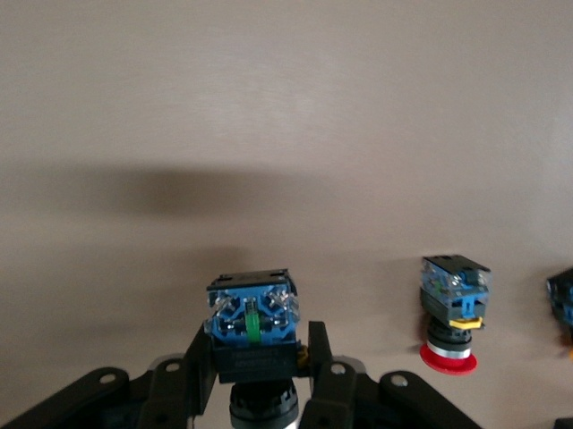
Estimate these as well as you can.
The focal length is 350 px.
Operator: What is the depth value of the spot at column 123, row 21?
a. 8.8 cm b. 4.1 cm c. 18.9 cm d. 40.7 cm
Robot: c
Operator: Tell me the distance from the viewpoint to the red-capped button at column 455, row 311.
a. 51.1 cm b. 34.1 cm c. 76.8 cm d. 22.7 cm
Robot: d
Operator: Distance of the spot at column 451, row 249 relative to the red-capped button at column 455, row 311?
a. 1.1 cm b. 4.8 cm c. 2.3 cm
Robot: b
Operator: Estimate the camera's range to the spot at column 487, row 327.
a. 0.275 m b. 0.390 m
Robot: a
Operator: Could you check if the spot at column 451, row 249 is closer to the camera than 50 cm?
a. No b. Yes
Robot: b
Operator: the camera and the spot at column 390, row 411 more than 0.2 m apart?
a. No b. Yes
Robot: a
